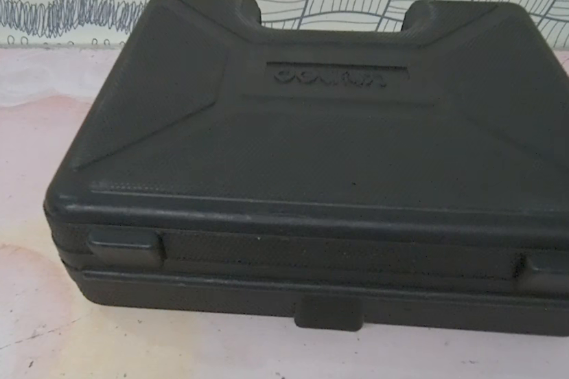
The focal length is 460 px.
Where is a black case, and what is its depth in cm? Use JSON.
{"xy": [350, 167], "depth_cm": 18.0}
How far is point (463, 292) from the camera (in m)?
0.179
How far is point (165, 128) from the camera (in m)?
0.197
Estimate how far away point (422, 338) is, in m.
0.207
